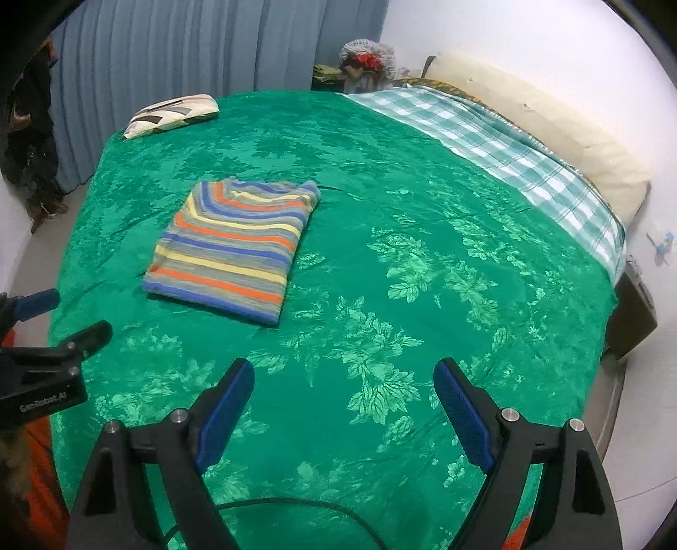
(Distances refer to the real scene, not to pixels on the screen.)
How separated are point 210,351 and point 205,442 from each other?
0.604 ft

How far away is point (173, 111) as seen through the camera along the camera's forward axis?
58.9 cm

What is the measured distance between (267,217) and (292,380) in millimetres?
234

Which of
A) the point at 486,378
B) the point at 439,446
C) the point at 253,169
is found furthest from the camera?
the point at 253,169

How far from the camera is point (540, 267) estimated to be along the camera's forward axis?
40.7 cm

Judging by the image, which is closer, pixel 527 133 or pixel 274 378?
pixel 274 378

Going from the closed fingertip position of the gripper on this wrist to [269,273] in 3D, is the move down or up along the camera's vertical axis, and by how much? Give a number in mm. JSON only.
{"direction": "up", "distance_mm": 54}

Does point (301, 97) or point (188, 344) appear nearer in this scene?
point (188, 344)

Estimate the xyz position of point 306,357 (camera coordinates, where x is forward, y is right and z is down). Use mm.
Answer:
(242, -33, 66)

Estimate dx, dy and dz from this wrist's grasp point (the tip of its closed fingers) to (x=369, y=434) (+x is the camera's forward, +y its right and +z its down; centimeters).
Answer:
(7.3, 2.4, 9.2)

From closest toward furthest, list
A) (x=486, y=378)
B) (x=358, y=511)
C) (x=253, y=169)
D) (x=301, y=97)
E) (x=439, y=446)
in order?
(x=358, y=511)
(x=439, y=446)
(x=486, y=378)
(x=253, y=169)
(x=301, y=97)

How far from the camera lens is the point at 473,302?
0.318m

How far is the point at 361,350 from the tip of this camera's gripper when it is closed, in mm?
131

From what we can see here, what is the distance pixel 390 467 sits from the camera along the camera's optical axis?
18.4 centimetres

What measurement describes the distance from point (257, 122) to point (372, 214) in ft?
1.857

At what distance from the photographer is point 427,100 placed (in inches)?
44.16

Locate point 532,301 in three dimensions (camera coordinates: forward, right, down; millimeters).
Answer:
(338, 313, 21)

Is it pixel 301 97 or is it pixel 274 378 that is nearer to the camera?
pixel 274 378

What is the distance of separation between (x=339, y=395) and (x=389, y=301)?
0.416 ft

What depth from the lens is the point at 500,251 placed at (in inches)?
16.09

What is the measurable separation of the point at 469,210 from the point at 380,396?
44.3 centimetres

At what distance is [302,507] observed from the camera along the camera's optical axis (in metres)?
0.152

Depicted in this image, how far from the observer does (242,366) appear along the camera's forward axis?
3.99 inches

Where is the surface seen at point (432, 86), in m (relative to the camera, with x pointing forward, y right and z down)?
(1.167, 0.569, -1.249)

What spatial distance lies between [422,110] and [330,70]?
3.458 ft

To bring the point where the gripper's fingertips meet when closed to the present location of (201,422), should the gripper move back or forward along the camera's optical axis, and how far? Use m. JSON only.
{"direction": "back", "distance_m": 0.062}

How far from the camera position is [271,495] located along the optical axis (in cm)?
15.4
